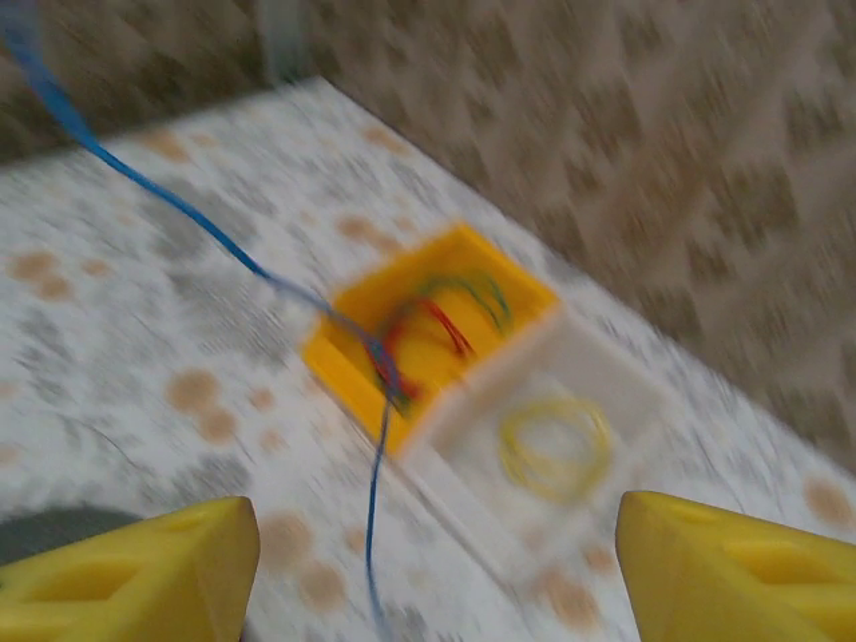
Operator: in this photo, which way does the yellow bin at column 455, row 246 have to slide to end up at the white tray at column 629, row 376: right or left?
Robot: right
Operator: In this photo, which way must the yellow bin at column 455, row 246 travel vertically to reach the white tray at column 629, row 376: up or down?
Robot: down
